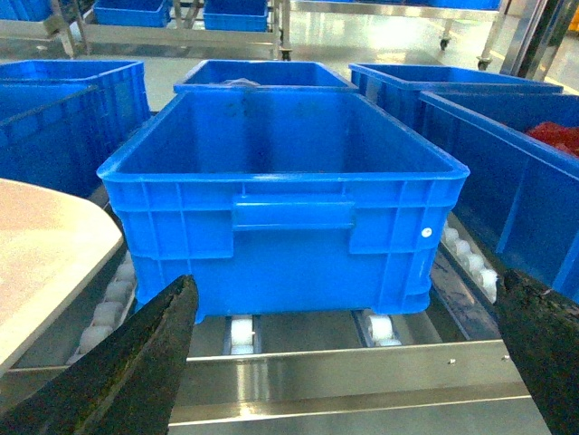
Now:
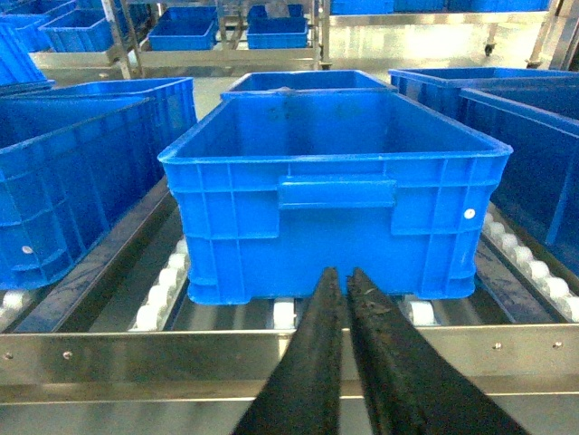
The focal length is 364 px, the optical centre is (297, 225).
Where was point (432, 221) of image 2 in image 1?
[390, 240]
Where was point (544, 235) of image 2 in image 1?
[495, 242]
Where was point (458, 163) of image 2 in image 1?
[417, 185]
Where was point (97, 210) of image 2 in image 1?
hidden
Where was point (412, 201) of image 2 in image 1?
[372, 221]
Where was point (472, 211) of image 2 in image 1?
[429, 230]
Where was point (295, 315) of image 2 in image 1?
[253, 333]
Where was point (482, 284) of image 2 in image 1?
[438, 296]
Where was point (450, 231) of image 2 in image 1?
[407, 250]
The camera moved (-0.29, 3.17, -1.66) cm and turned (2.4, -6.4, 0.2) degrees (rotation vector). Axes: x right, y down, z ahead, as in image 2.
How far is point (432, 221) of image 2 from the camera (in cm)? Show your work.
Same point in image 1: (390, 240)
Lens distortion: small
With the camera's turn undone = (390, 240) rotated by (-2.4, 6.4, -0.2) degrees = (435, 256)
Parallax in y = 256 − 221 = 35 px
Pixels from centre = 256 − 225 = 31 px
Depth = (focal length × move down − pixels from centre × move ahead) / parallax = (364 × 3.17 − 31 × (-1.66)) / 35 = (1153.88 − (-51.46)) / 35 = 1205.34 / 35 = 34.4 cm
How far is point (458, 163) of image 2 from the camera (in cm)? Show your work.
Same point in image 1: (417, 185)
Lens distortion: small
With the camera's turn undone = (417, 185) rotated by (-2.4, 6.4, -0.2) degrees = (463, 198)
Parallax in y = 198 − 163 = 35 px
Pixels from centre = 198 − 225 = -27 px
Depth = (focal length × move down − pixels from centre × move ahead) / parallax = (364 × 3.17 − (-27) × (-1.66)) / 35 = (1153.88 − 44.82) / 35 = 1109.06 / 35 = 31.7 cm
